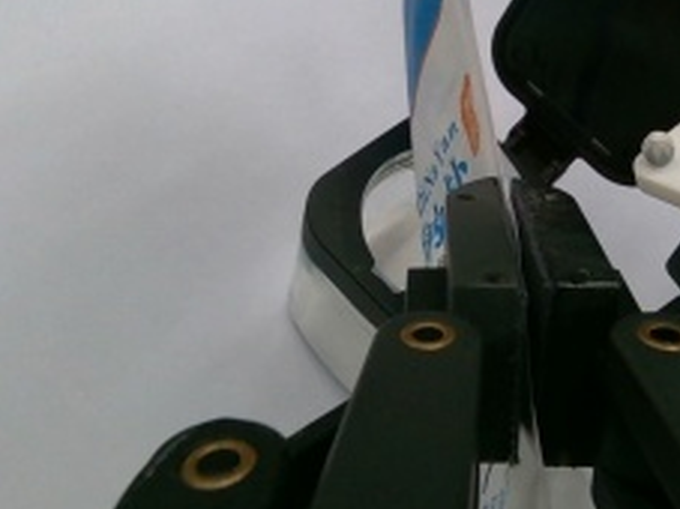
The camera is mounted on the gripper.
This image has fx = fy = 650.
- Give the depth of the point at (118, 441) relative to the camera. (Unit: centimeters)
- About 23.6 cm.
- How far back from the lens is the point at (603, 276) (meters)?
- The point at (603, 276) sits about 0.079 m away.
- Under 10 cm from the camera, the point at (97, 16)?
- nope
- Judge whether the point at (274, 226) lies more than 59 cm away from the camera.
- nope
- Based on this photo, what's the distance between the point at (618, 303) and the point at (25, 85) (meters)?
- The distance is about 0.283 m.
